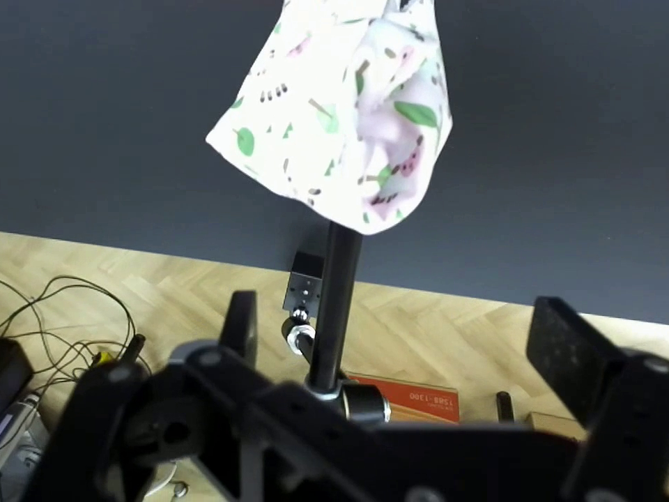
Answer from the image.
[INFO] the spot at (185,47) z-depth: 44.4 cm
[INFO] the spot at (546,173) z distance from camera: 48.3 cm
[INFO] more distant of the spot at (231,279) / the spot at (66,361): the spot at (66,361)
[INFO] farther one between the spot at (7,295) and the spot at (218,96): the spot at (7,295)
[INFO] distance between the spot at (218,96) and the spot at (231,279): 135.6 cm
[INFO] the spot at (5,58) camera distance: 47.1 cm
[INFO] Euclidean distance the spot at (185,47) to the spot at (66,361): 218.5 cm
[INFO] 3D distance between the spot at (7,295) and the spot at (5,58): 185.5 cm
